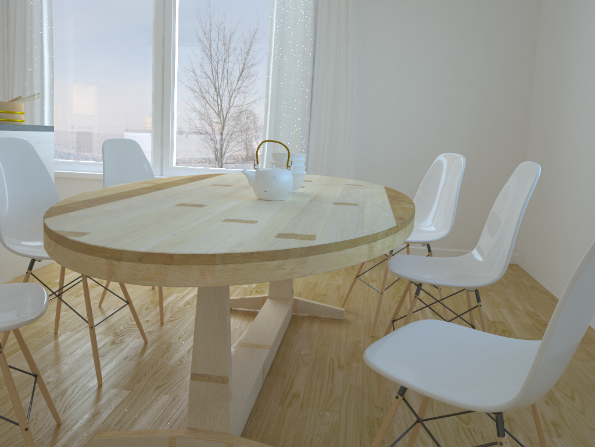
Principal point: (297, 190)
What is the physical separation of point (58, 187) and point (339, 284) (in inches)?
112

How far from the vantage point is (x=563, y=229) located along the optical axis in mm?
3255

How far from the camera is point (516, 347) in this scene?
125cm

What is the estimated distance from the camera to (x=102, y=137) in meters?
4.66

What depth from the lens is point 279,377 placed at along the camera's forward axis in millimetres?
2047

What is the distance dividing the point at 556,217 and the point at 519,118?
1020 mm

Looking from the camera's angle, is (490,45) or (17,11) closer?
(490,45)

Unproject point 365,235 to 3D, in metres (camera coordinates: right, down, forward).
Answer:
(0.17, 0.11, 1.25)

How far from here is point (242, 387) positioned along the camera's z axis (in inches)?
69.1

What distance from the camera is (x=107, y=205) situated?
1.54 metres

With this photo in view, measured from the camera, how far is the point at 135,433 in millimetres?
1506

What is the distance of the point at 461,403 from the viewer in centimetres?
96

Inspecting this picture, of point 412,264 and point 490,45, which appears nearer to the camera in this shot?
point 412,264

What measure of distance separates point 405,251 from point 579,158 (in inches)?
63.4

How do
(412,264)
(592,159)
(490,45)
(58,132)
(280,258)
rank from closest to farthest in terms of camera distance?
1. (280,258)
2. (412,264)
3. (592,159)
4. (490,45)
5. (58,132)

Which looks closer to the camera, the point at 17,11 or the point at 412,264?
the point at 412,264

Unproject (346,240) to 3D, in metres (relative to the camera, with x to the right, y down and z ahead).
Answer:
(0.11, 0.11, 1.18)

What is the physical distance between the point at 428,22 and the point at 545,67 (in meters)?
0.95

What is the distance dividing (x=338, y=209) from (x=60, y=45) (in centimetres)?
398

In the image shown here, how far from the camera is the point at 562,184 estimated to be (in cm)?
331

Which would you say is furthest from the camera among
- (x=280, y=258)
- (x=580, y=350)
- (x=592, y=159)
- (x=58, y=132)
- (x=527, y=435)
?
(x=58, y=132)

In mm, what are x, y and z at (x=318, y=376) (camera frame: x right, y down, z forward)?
(83, 744, 2070)

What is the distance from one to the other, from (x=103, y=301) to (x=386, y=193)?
1692mm
